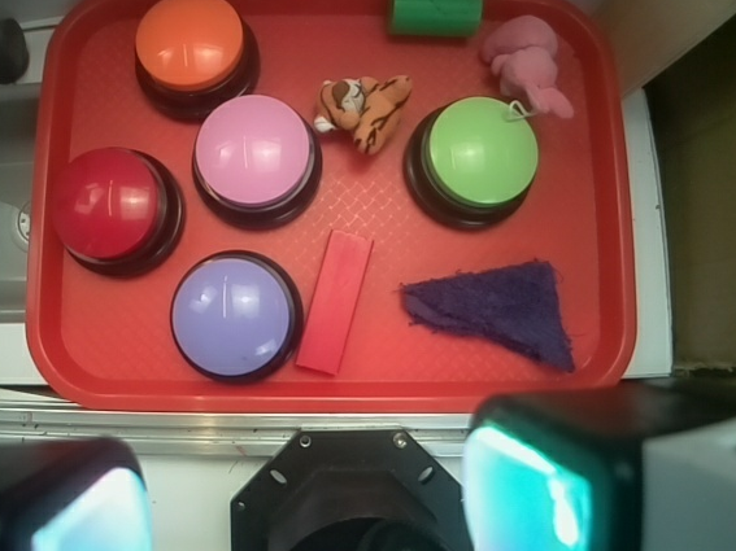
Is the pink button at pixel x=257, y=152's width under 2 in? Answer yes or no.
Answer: no
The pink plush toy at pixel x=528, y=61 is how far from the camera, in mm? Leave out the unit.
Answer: 267
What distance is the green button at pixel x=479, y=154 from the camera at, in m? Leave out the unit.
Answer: 0.262
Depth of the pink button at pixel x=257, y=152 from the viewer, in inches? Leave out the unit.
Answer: 10.6
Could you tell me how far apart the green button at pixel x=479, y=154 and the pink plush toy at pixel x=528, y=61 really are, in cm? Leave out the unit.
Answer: 7.6
